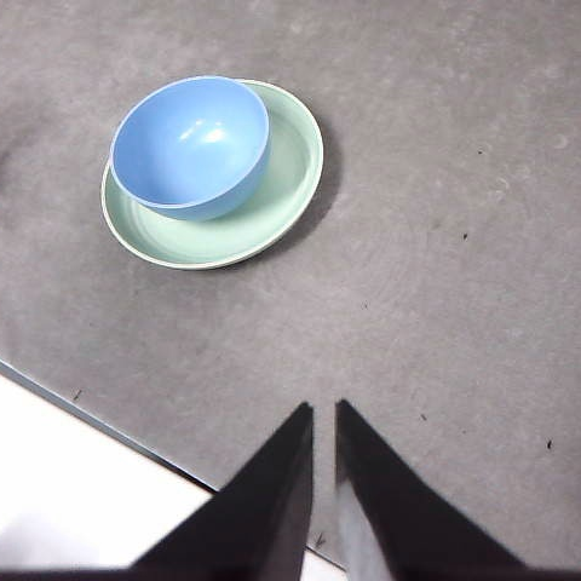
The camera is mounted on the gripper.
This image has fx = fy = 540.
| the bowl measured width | 5.3 inches |
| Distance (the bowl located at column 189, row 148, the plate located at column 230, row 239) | 4.1 inches |
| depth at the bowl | 19.4 inches |
